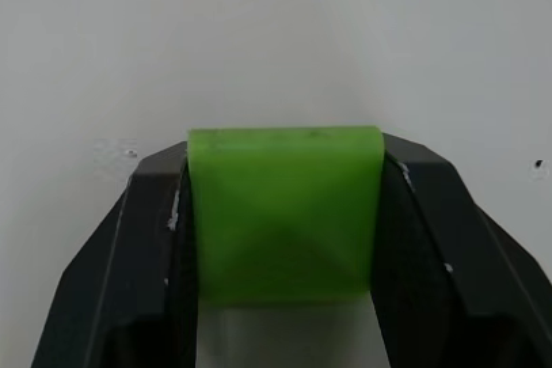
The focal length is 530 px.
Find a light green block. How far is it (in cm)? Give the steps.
Location: (284, 213)
Edge pixels: (285, 127), (289, 303)
Apparent span = √((289 − 285)² + (303 − 127)²) = 176 px
Actual span ≈ 2.9 cm
Depth = focal length × actual span / apparent span = 530 × 2.9 / 176 = 8.7 cm
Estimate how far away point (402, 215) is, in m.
0.071
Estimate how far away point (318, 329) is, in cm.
9.1
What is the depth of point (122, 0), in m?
0.147
